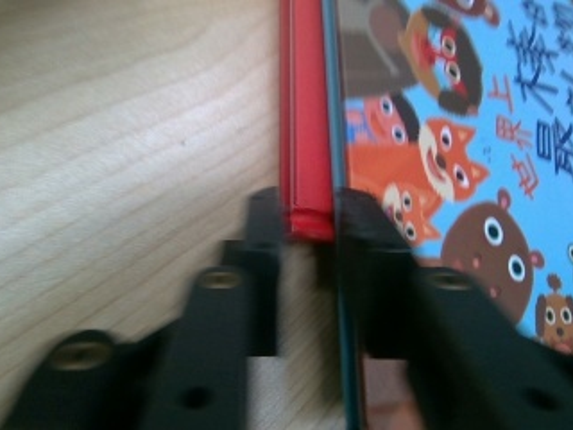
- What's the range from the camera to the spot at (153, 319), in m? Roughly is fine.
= 0.10
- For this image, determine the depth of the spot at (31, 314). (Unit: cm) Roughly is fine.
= 9
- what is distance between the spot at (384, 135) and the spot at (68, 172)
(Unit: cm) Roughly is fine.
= 10
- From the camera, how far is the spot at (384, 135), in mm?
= 131
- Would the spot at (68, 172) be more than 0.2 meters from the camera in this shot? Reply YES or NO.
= NO.
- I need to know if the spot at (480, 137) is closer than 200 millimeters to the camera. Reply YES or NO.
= YES.
